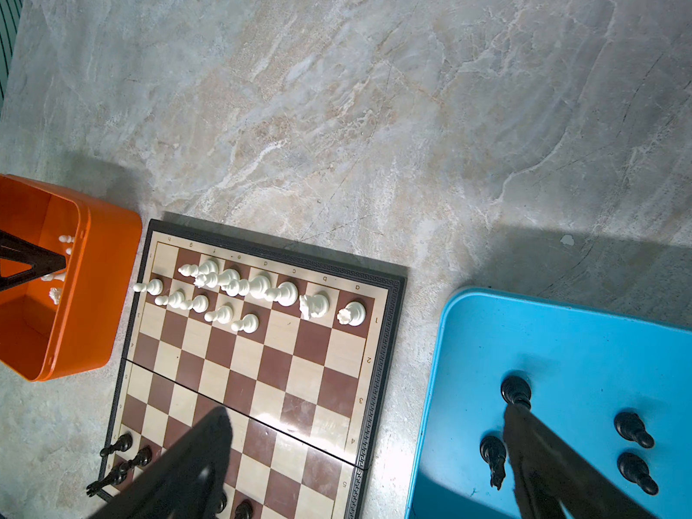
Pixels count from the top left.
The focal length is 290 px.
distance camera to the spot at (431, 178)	242mm
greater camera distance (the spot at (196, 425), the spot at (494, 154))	The spot at (494, 154)
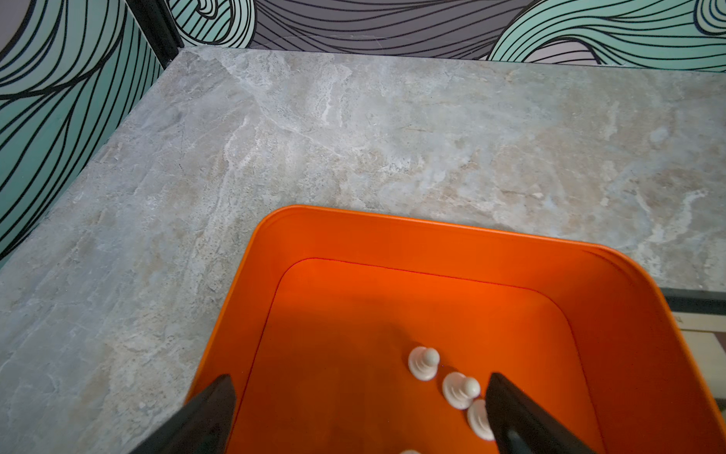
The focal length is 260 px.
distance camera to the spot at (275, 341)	149mm
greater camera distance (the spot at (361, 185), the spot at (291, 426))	The spot at (361, 185)
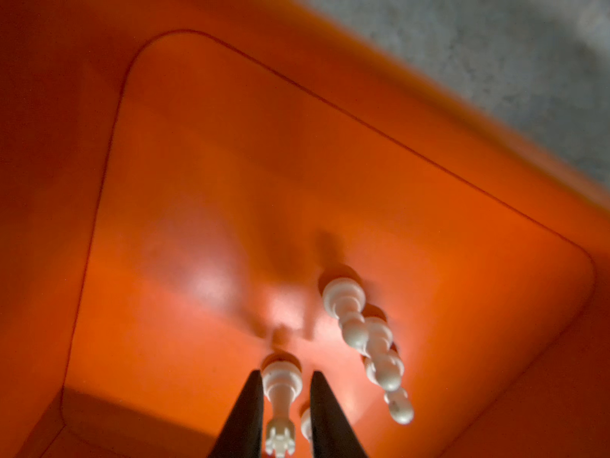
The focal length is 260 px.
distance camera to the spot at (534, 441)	106mm
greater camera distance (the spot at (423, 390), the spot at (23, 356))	The spot at (423, 390)
